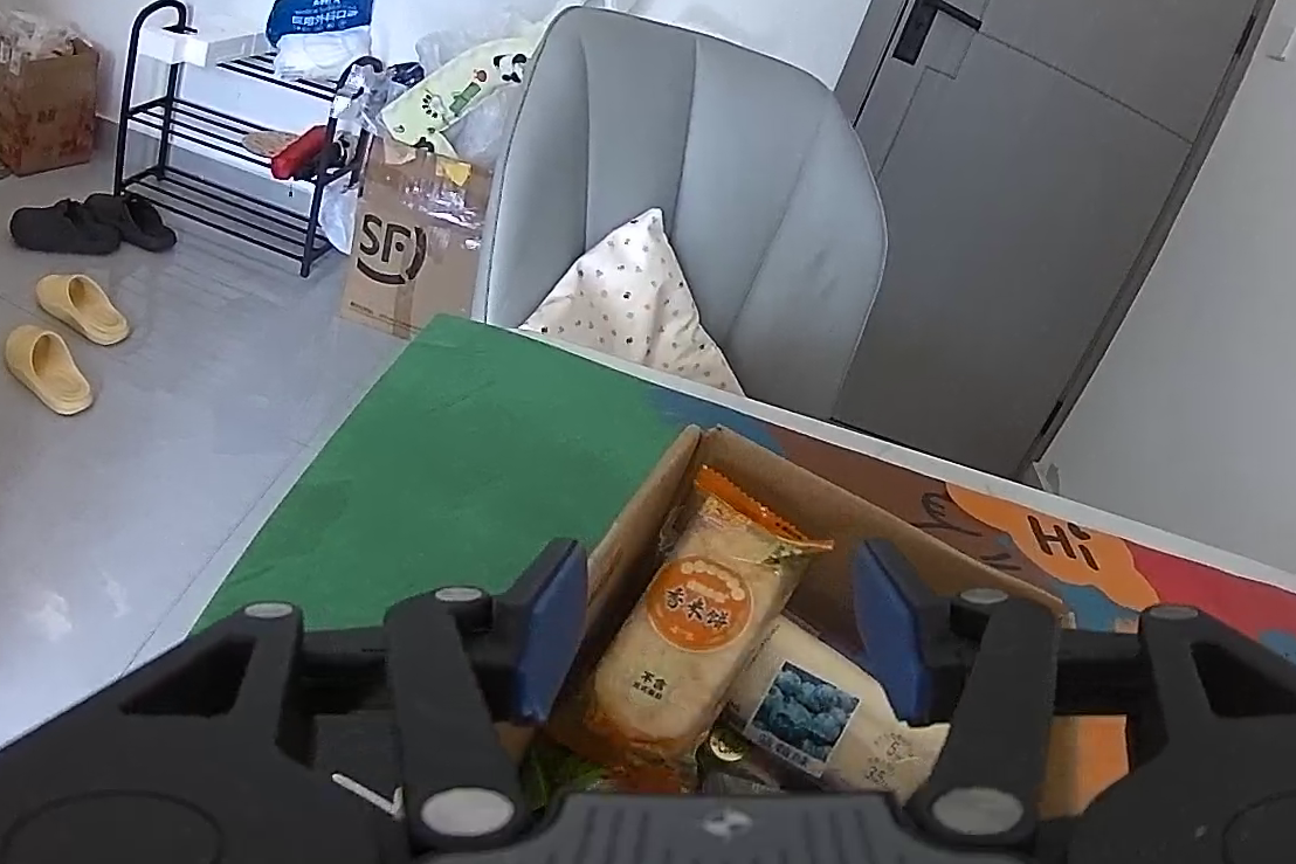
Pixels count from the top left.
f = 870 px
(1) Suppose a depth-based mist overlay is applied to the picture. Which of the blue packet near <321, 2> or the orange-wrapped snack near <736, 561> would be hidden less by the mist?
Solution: The orange-wrapped snack.
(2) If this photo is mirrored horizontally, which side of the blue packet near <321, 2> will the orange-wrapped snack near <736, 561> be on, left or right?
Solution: Left.
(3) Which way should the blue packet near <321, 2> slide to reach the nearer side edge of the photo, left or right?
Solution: Left.
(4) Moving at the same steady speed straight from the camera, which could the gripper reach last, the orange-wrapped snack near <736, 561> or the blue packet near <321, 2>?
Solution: The blue packet.
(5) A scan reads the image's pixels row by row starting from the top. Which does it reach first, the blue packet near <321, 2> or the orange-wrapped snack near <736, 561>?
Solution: The blue packet.
